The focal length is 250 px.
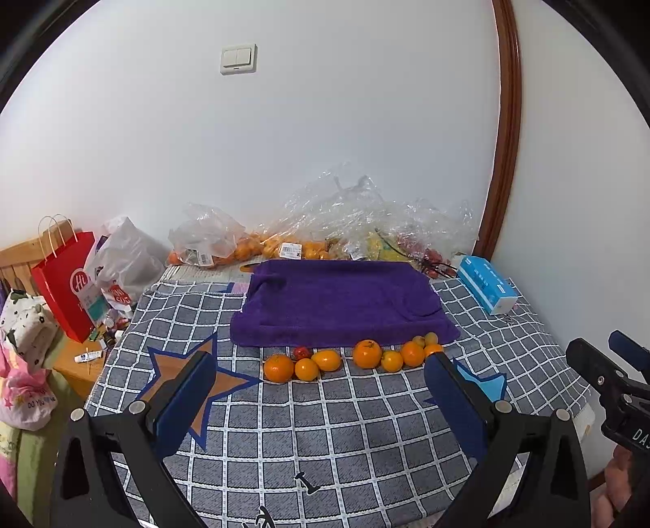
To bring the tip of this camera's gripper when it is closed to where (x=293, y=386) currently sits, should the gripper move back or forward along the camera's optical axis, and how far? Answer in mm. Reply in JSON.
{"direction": "forward", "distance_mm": 188}

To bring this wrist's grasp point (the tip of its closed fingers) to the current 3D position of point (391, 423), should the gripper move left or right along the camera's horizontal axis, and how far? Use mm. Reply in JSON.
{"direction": "right", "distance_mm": 89}

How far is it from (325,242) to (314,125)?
0.980ft

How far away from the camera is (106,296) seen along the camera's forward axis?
547 mm

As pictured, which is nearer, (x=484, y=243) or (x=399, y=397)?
(x=399, y=397)

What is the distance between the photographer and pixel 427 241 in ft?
1.963

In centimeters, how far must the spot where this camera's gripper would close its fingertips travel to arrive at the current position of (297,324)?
29.3

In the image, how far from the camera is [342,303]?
18.85 inches

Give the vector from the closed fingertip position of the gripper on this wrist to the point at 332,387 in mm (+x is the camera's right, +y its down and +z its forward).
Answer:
(17, 109, 190)

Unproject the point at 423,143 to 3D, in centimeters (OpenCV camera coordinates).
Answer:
(28.0, -37.9, 56.7)

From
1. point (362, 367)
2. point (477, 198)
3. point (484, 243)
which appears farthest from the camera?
point (484, 243)

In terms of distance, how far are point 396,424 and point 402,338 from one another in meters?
0.156

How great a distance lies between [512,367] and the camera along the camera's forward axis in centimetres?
33.5

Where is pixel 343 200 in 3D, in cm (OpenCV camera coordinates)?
(5.8, -20.4, 60.3)

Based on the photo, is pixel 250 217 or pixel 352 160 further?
pixel 250 217

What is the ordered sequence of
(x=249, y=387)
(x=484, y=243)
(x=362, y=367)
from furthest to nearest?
(x=484, y=243) > (x=362, y=367) > (x=249, y=387)

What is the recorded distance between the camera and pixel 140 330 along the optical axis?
352 mm

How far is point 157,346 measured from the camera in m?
0.342

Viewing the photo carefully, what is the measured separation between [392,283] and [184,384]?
0.511 m

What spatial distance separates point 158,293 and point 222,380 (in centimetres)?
27.1

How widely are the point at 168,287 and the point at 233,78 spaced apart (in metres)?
0.521

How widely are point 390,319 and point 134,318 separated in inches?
19.51

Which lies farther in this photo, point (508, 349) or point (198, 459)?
point (508, 349)

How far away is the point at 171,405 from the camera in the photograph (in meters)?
0.067

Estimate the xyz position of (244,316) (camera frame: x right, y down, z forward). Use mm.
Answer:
(-117, 53, 372)

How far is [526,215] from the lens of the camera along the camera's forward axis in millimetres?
544

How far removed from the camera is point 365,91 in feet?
1.587
